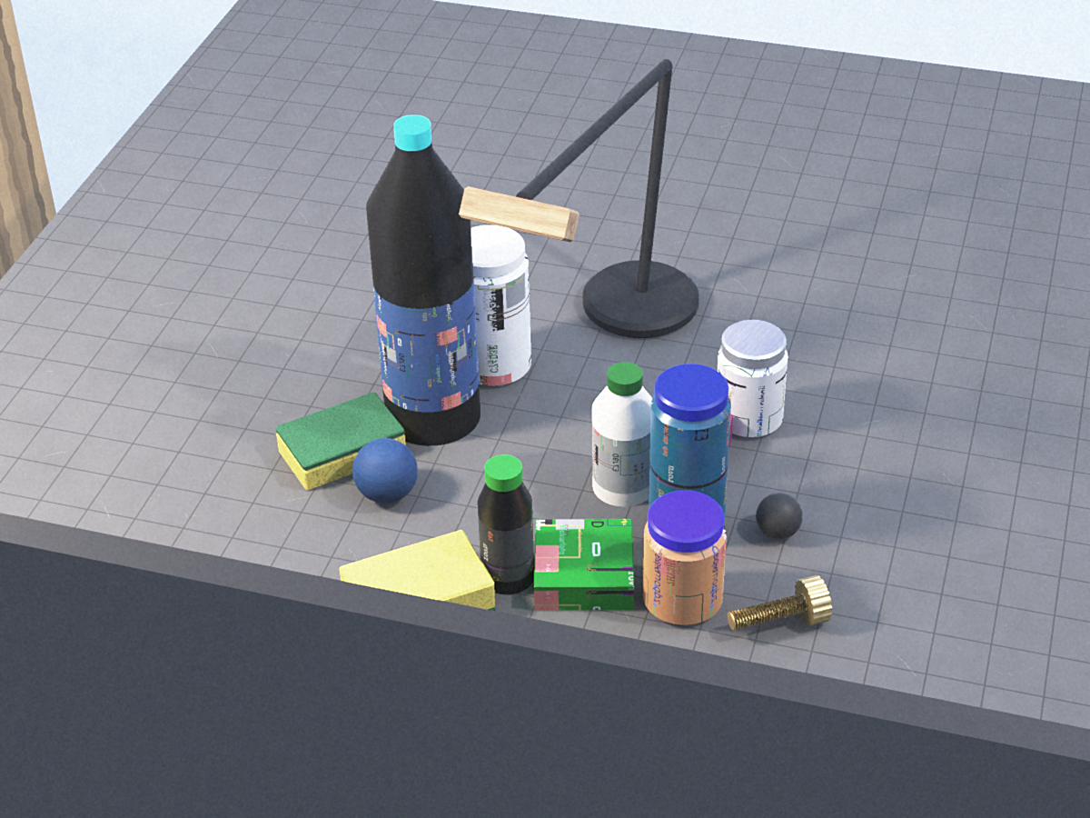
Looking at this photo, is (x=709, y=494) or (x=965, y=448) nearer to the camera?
(x=709, y=494)

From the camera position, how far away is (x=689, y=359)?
1.880 m

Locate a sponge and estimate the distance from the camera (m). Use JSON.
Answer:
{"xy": [335, 438], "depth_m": 1.755}

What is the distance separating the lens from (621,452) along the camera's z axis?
5.522ft

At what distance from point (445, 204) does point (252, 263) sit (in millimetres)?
429

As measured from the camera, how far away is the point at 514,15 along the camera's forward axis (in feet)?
7.886

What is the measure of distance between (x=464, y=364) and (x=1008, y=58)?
2.298m

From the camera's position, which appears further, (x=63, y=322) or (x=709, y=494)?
(x=63, y=322)

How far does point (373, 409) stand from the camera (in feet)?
5.857

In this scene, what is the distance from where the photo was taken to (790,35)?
3829 mm

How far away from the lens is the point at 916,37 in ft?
12.515

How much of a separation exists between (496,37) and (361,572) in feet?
3.112

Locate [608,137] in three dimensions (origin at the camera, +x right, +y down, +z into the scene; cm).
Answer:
(7.0, -30.0, 218.7)

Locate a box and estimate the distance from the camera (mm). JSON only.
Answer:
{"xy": [583, 564], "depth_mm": 1628}

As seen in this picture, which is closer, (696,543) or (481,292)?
(696,543)

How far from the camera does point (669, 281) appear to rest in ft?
6.388

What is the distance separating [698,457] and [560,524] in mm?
135

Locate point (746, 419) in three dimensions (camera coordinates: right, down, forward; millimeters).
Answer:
(180, 9, 1770)

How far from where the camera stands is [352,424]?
1.769 meters
